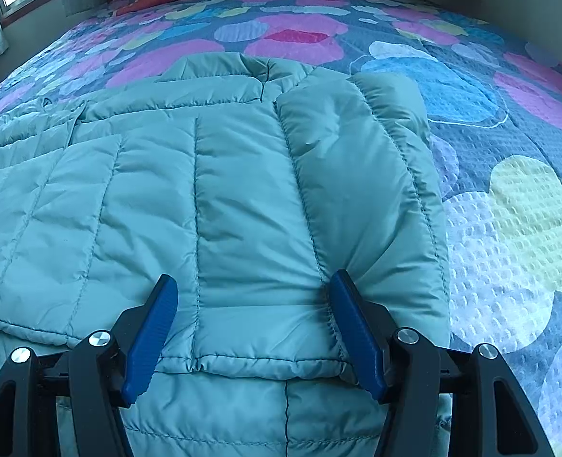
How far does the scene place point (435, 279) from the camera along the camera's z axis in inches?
4.08

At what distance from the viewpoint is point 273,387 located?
86 millimetres

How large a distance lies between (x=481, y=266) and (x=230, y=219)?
125mm

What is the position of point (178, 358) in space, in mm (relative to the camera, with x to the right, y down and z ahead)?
(-34, 45, 90)

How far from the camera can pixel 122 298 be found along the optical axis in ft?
0.348

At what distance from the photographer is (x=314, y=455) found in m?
0.070

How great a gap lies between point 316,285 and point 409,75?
248 millimetres

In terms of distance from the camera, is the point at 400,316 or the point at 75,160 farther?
the point at 75,160

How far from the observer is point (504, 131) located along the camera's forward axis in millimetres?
182

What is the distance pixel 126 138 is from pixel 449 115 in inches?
9.68

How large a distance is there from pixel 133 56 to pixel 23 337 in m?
0.422

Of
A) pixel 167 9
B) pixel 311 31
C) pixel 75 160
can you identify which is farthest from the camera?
pixel 167 9

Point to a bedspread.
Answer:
(515, 220)

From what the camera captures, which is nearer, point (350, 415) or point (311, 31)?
point (350, 415)

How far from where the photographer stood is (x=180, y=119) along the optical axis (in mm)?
180

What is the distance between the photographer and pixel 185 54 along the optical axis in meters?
0.315

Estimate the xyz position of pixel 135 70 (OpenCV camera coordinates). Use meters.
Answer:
(-0.181, -0.198, 0.301)

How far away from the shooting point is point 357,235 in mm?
119
